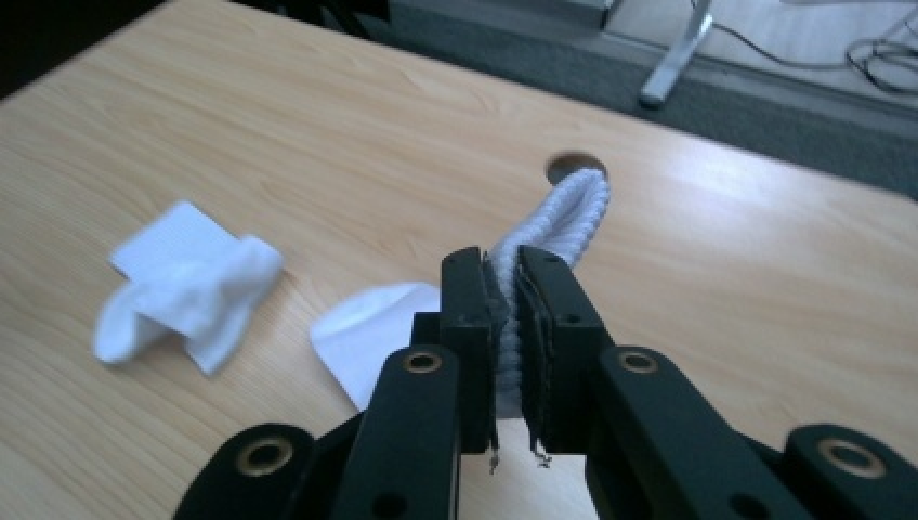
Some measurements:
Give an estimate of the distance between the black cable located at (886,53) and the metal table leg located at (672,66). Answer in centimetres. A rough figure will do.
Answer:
~65cm
